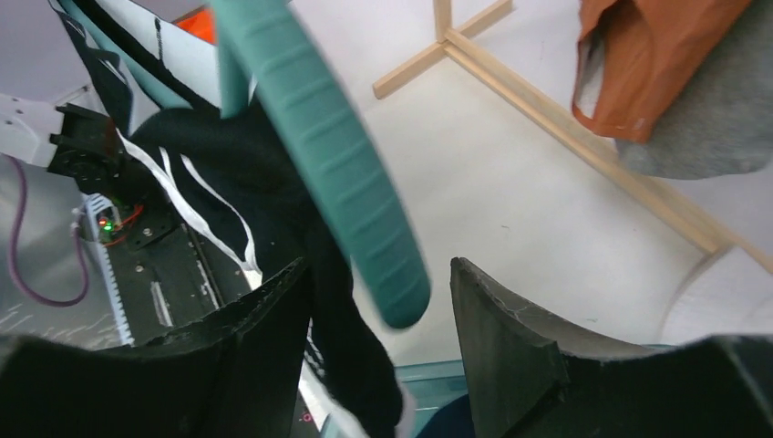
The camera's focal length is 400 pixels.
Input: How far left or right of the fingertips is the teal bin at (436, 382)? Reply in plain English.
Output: Looks like 1.9 inches to the right.
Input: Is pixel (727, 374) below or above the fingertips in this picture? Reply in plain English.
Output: Pixel (727, 374) appears below the fingertips in the picture.
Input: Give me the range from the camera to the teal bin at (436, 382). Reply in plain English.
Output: Approximately 14.0 inches.
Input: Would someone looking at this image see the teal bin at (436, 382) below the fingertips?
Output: Yes.
